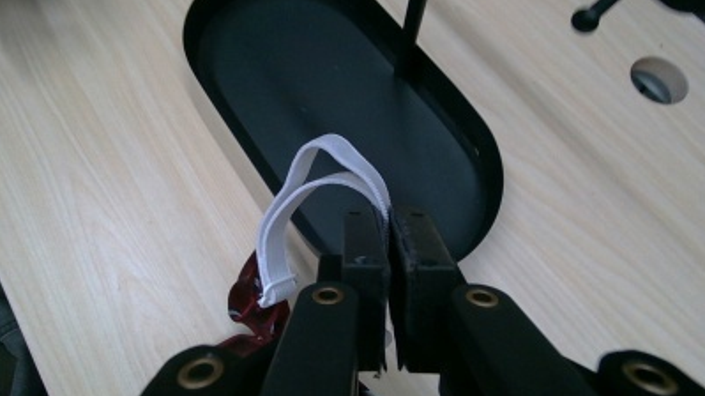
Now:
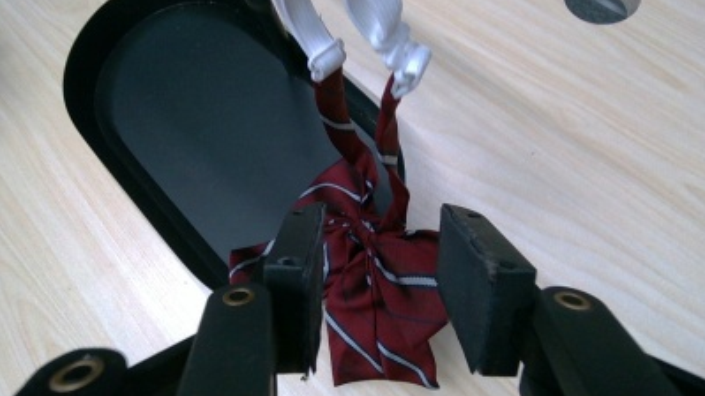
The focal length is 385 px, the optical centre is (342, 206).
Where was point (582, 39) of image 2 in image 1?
[641, 111]
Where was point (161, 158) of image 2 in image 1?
[262, 120]
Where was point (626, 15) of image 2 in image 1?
[669, 100]
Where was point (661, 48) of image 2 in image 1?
[700, 134]
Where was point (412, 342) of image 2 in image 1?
hidden
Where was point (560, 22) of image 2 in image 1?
[625, 92]
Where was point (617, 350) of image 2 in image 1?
on the gripper
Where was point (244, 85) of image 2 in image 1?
[351, 74]
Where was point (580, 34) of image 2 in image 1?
[639, 107]
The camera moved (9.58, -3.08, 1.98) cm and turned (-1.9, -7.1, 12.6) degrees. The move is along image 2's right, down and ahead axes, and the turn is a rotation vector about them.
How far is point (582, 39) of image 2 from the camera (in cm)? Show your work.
Same point in image 1: (641, 111)
Lens distortion: small
Without the rotation = (641, 111) rotated by (1.9, 7.1, -12.6) degrees = (696, 9)
Disparity in x = 696 - 582 = 114 px
Pixels from centre = 696 - 342 = 354 px
Depth = (focal length * move right - pixels from centre * move ahead) / disparity = (385 * 9.58 - 354 * 1.98) / 114 = (3688.3 - 700.92) / 114 = 2987.38 / 114 = 26.2 cm
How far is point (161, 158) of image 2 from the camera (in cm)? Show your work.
Same point in image 1: (262, 120)
Lens distortion: small
Without the rotation = (262, 120) rotated by (1.9, 7.1, -12.6) degrees = (292, 123)
Disparity in x = 292 - 161 = 131 px
Pixels from centre = 292 - 342 = -50 px
Depth = (focal length * move right - pixels from centre * move ahead) / disparity = (385 * 9.58 - (-50) * 1.98) / 131 = (3688.3 - (-99)) / 131 = 3787.3 / 131 = 28.9 cm
